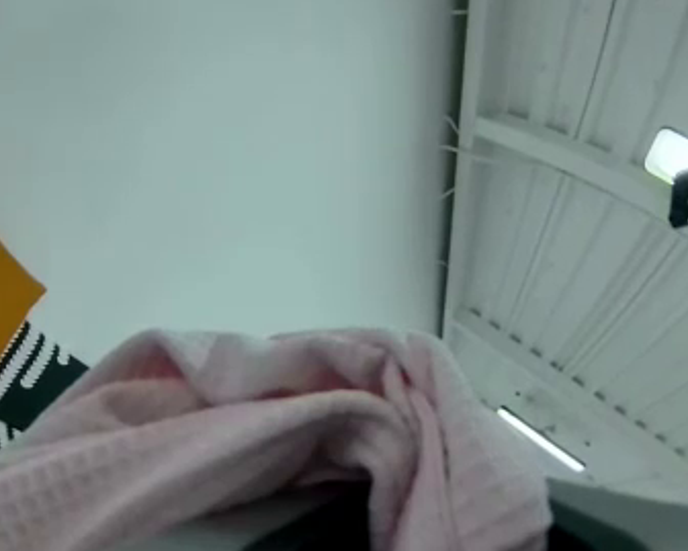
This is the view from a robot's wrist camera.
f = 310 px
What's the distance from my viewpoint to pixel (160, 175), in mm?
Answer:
991 mm
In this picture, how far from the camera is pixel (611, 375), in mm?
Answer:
1858 mm
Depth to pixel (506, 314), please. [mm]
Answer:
2563 mm
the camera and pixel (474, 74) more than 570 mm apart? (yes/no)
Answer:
Yes
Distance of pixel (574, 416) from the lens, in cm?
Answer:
245.0 cm
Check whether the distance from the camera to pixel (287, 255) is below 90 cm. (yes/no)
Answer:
No
